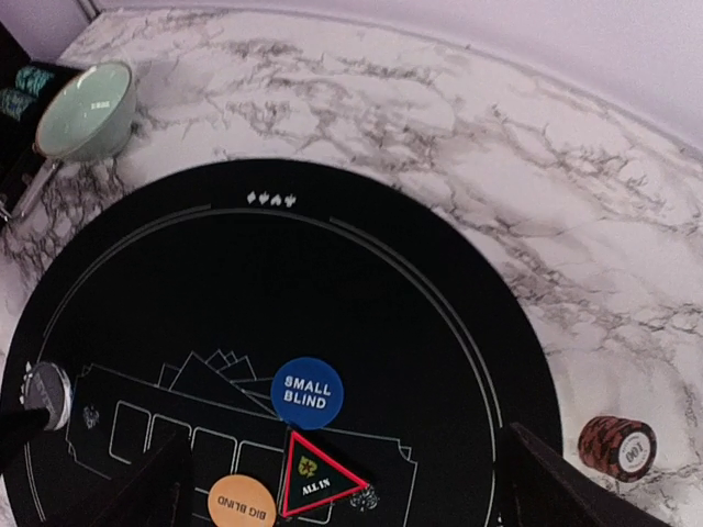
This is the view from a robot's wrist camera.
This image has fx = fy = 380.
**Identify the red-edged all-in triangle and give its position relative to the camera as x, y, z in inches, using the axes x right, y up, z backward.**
(-0.7, -5.5, -8.6)

